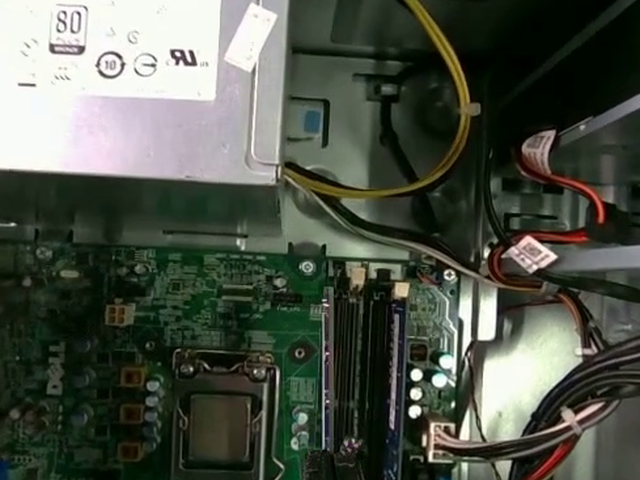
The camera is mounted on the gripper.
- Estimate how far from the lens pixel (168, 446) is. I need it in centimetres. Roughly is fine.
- Estimated at 25 cm.
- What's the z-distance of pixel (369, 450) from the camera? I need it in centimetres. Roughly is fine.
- About 25 cm.
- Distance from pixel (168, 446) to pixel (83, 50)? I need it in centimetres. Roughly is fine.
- ~20 cm
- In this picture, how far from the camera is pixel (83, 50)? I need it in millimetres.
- 122 mm.
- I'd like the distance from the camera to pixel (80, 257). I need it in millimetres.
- About 255 mm from the camera.
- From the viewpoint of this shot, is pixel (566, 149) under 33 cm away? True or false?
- True.
